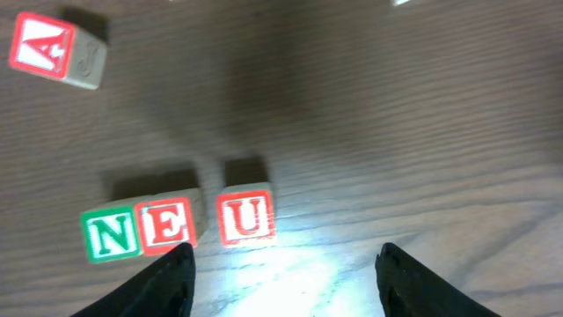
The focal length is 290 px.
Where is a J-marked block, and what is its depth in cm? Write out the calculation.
Location: (57, 52)
Edge pixels: (50, 79), (66, 22)
Apparent size = sqrt((66 - 50)^2 + (79 - 22)^2) = 59 px
Actual size ≈ 3.1 cm
Distance from the camera = focal length * actual size / apparent size = 290 * 3.1 / 59 = 15.2 cm
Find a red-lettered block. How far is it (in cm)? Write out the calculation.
Location: (244, 201)
Edge pixels: (217, 218), (273, 213)
Apparent size = sqrt((273 - 217)^2 + (218 - 213)^2) = 56 px
Actual size ≈ 3.1 cm
Distance from the camera = focal length * actual size / apparent size = 290 * 3.1 / 56 = 16.1 cm
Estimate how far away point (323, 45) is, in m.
0.183
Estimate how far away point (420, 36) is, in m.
0.185
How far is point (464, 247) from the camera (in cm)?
19.4
